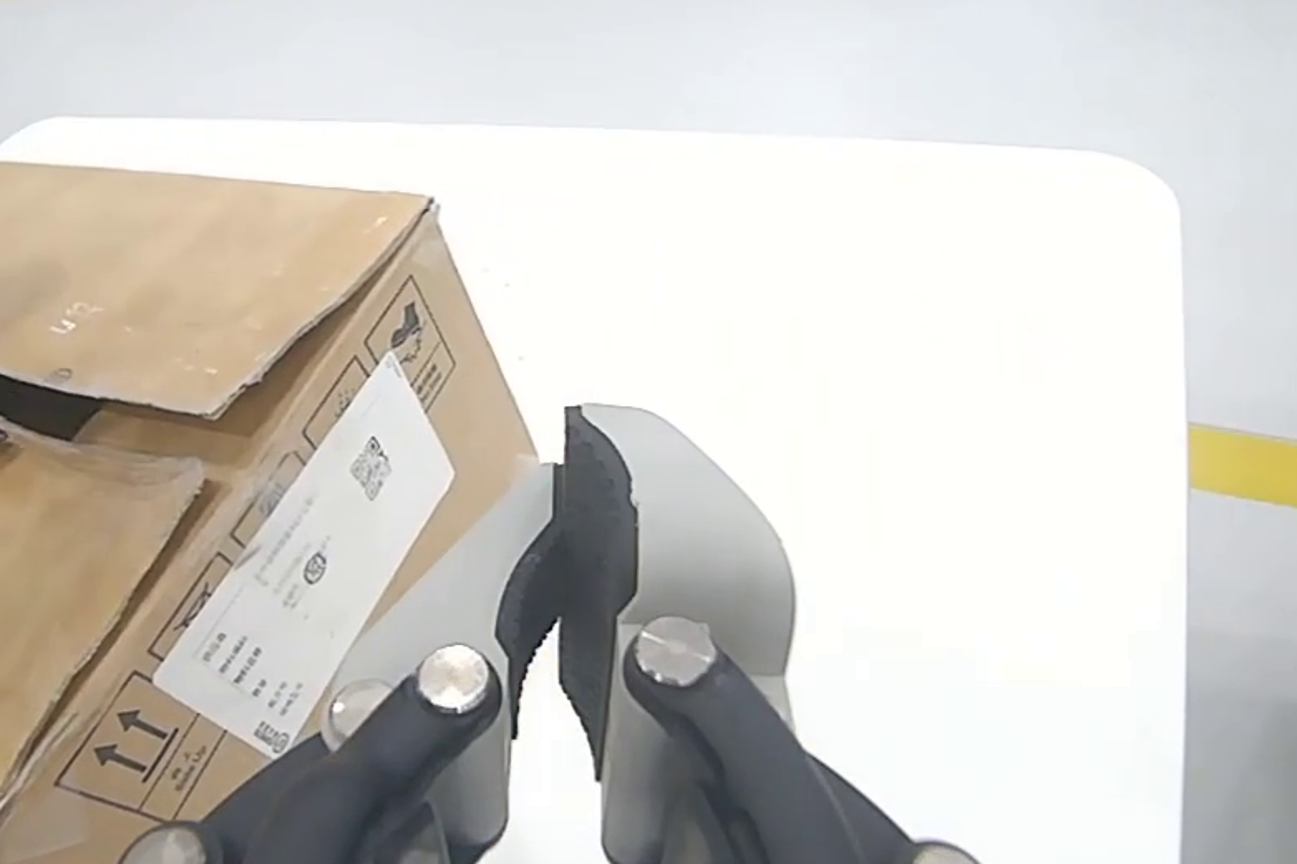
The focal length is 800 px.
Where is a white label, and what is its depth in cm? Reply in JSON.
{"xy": [304, 553], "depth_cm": 26.3}
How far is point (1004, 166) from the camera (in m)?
0.460
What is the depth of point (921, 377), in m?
0.390
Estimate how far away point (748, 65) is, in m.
1.657
